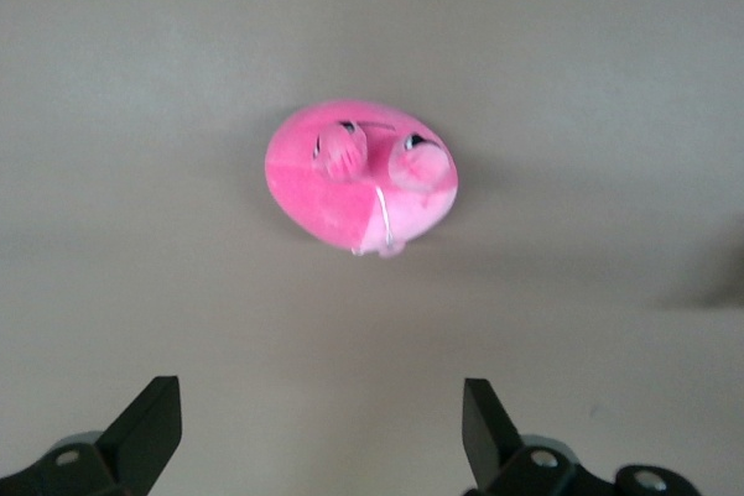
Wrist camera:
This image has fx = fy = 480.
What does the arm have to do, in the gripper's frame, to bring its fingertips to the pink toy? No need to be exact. 1 in right / 3 in up / 9 in forward
